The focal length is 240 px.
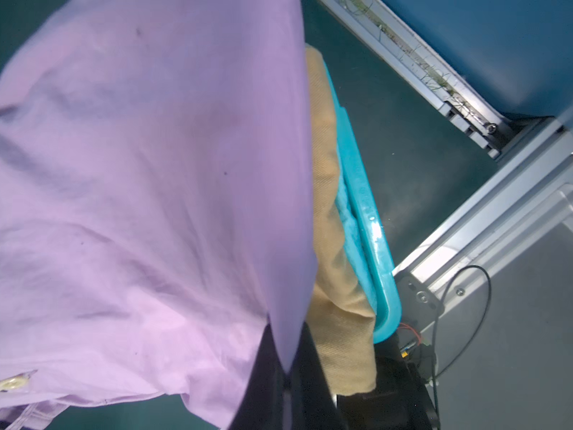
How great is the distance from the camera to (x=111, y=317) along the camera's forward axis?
0.137 m

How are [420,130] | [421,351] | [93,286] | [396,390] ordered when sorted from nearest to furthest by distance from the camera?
[93,286]
[396,390]
[420,130]
[421,351]

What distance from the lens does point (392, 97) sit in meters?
0.282

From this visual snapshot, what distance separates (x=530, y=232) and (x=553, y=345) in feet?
0.476

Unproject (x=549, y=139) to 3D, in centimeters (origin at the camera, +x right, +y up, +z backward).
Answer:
(28.4, 7.7, -27.4)

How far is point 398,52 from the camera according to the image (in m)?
0.306

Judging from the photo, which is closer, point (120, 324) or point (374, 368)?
point (120, 324)

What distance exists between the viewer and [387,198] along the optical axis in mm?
307

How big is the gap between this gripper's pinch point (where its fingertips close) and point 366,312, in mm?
94

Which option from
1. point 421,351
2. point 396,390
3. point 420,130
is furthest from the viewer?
point 421,351

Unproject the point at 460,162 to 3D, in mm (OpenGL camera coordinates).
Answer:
(202, 58, -290)

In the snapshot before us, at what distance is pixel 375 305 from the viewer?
0.703 ft

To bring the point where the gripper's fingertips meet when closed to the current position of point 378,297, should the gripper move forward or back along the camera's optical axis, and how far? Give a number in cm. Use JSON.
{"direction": "forward", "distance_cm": 12.0}

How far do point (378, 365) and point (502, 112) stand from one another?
1.058 ft

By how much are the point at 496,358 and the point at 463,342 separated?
4.5cm

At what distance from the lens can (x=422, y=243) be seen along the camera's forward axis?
0.315 m

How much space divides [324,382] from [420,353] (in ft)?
1.159

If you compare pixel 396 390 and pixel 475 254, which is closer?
pixel 396 390

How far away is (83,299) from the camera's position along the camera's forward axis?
135 millimetres

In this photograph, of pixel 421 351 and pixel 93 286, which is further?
pixel 421 351

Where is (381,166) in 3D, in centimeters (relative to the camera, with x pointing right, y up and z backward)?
(11.5, 5.6, -30.0)

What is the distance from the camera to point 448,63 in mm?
310

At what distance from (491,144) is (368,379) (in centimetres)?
29.2

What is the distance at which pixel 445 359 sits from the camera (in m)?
0.345

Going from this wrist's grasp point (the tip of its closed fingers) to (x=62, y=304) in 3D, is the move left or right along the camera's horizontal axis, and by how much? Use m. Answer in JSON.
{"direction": "left", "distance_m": 0.127}

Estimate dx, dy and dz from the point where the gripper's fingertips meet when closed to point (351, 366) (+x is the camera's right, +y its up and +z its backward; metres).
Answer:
(0.046, -0.043, -0.064)

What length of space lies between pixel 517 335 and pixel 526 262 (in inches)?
3.66
